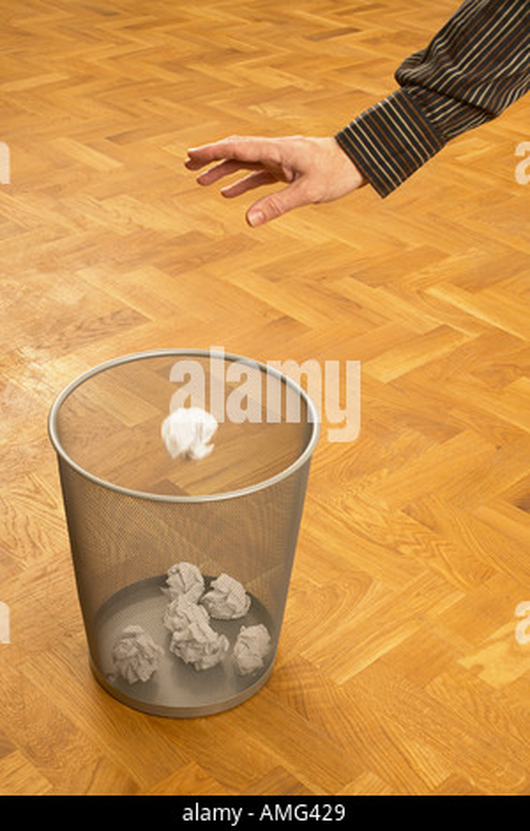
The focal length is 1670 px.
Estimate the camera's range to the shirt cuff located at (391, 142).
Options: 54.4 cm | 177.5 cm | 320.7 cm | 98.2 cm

177.5 cm

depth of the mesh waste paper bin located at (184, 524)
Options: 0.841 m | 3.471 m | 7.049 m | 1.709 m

1.709 m

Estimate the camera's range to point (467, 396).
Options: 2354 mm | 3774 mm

2354 mm

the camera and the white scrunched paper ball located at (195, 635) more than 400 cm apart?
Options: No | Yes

No

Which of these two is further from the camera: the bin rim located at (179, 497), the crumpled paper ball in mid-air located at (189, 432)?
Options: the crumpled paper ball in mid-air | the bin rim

the crumpled paper ball in mid-air

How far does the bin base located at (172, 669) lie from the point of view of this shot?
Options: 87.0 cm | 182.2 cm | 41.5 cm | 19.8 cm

182.2 cm

